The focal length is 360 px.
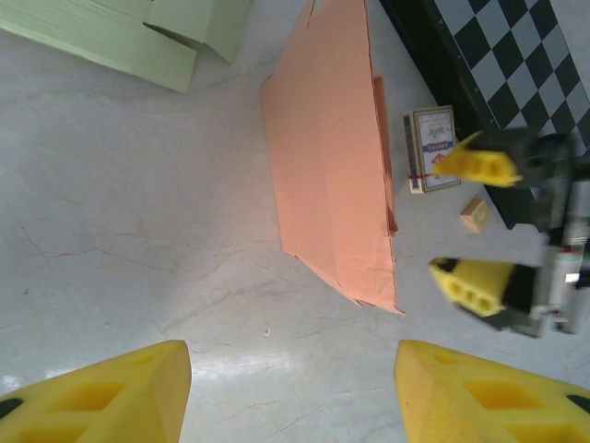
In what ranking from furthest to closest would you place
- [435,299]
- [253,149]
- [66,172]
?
[435,299] > [253,149] > [66,172]

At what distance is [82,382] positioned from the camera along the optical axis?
2.75 inches

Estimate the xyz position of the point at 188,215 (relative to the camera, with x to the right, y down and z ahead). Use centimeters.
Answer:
(-8.5, -0.6, 30.4)

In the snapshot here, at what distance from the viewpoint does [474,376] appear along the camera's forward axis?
0.070 m

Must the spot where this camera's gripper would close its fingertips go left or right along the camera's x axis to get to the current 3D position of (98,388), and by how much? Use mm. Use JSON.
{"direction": "left", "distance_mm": 39}

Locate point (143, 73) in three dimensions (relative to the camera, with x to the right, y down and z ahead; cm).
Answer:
(-11.0, -11.2, 27.0)

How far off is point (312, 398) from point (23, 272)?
28.0cm

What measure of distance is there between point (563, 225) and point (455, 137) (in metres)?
0.241

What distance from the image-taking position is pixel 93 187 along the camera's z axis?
10.76 inches

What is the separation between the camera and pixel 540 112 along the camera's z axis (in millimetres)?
425

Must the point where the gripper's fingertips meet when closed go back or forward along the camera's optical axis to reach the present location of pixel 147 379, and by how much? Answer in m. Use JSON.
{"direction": "back", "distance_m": 0.024}

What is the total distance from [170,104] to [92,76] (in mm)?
58

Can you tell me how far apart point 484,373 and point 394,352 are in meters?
0.365

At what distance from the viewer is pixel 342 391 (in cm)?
38.2

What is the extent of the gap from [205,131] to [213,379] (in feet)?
0.715

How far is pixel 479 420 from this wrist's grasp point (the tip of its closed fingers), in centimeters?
4.7

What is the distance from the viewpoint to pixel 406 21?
1.205 ft

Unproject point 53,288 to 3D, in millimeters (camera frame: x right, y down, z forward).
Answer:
(-175, 49, 267)

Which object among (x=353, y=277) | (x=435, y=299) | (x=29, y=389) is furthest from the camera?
(x=435, y=299)

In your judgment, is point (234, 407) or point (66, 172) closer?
point (66, 172)

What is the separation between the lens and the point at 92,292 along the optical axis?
277 millimetres

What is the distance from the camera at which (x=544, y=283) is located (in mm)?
217

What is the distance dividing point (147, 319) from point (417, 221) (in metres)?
0.295

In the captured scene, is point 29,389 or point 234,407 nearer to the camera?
point 29,389

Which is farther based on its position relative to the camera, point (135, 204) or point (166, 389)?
point (135, 204)

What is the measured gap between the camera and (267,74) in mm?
325

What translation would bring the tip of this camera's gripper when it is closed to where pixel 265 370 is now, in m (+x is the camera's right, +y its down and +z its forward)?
(-0.023, 0.105, 0.250)
